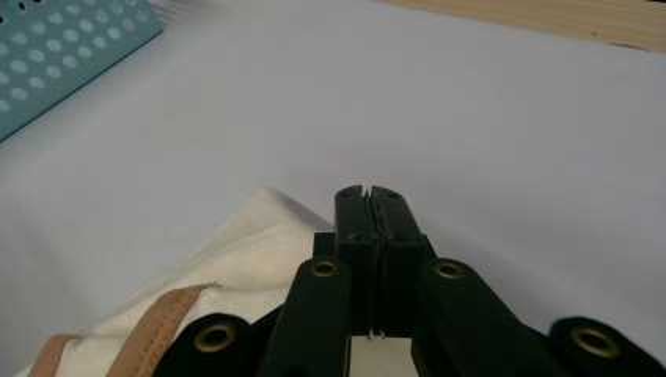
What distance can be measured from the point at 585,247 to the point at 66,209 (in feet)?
0.943

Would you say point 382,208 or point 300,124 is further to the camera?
point 300,124

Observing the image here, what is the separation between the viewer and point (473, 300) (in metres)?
0.060

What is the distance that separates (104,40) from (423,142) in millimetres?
297

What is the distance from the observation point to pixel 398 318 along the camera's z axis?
0.248ft

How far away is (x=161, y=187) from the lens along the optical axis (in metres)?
0.211

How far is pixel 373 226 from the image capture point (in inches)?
3.32

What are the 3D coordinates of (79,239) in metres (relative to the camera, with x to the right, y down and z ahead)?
(-0.149, 0.030, 0.200)

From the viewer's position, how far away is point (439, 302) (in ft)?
0.197

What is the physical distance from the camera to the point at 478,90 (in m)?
0.207

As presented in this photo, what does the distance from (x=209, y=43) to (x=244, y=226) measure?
0.689ft

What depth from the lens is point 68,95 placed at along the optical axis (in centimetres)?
30.1

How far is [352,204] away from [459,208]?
89 millimetres

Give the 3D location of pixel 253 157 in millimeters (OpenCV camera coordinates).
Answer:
(-48, -19, 209)

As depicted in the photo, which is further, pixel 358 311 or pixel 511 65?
pixel 511 65

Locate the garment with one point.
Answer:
(228, 253)

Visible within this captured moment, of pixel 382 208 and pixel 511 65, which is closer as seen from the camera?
pixel 382 208

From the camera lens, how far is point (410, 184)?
0.176 meters
